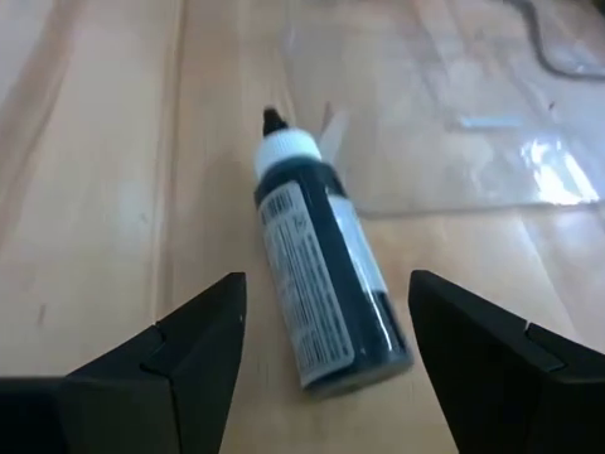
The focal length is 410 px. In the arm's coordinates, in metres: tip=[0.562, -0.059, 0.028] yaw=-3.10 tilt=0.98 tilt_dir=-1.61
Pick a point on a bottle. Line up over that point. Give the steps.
Bottle: at (314, 284)
Spot straight below the gripper: (333, 307)
Gap right in the image ≈ -0.005 m
Gap up in the image ≈ 0.008 m
Image right, in the arm's axes = (cos(yaw), sin(yaw)) = (cos(-3.10), sin(-3.10)) = (-0.999, -0.042)
Image up, in the arm's axes = (-sin(yaw), cos(yaw)) = (0.042, -0.999)
Move = gap right × image right + gap up × image up = -0.005 × (-0.999, -0.042) + 0.008 × (0.042, -0.999) = (0.005, -0.008) m
New position = tip + move = (0.562, -0.059) + (0.005, -0.008) = (0.567, -0.067) m
Length of the move = √(0.005² + (-0.008)²) = 0.009 m
Lined up to begin with (within 0.02 m)? 0.009 < 0.02, so yes
